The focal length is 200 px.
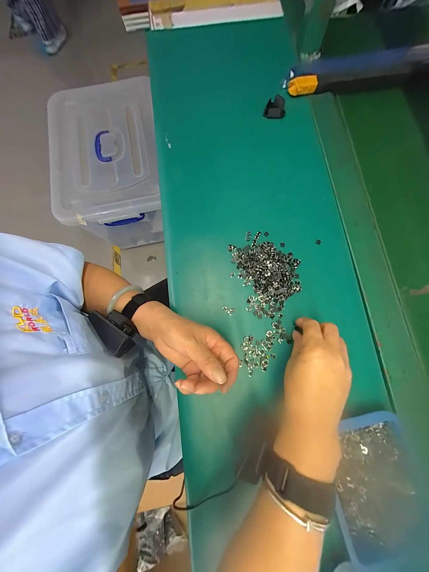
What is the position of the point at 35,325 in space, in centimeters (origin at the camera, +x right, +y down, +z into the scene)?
(-18.6, 4.1, 20.3)

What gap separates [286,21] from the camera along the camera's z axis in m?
0.41

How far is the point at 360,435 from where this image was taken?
0.837 ft

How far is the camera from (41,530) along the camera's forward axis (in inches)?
5.57

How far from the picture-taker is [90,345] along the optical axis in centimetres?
24.3

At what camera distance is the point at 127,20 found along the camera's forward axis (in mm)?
485

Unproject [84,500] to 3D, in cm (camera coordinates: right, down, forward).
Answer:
(-11.4, 18.8, 17.2)

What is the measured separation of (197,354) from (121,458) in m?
0.14

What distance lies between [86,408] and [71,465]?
0.140 ft

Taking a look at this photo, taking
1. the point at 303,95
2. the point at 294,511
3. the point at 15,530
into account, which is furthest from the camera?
the point at 303,95

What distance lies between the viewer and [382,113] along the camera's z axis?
417mm

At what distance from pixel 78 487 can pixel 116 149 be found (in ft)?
3.19

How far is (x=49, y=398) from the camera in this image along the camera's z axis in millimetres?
174

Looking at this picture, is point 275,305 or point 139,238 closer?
point 275,305

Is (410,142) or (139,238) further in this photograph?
(139,238)

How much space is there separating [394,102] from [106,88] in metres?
0.99

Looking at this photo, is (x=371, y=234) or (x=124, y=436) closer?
(x=124, y=436)

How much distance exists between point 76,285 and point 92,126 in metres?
0.90

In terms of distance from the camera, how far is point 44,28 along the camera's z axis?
1.34 meters

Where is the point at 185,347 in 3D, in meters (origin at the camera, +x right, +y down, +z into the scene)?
(-0.036, 0.077, 0.242)

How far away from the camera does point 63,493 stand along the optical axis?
160 millimetres

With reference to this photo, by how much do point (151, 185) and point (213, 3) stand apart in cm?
46.5

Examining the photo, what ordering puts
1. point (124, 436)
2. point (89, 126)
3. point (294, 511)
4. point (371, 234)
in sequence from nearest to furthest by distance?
point (294, 511)
point (124, 436)
point (371, 234)
point (89, 126)
